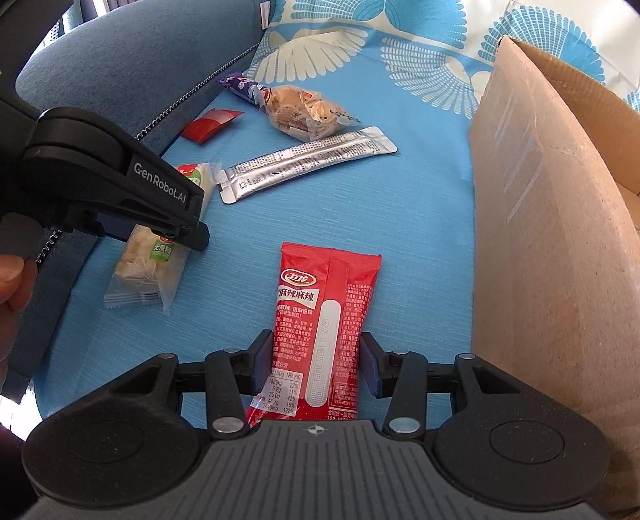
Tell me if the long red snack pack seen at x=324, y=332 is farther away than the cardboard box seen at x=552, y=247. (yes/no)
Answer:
Yes
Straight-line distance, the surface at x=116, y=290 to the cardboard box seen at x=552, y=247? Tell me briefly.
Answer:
They're about 26.7 centimetres apart.
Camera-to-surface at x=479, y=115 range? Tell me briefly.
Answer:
24.6 centimetres from the camera.
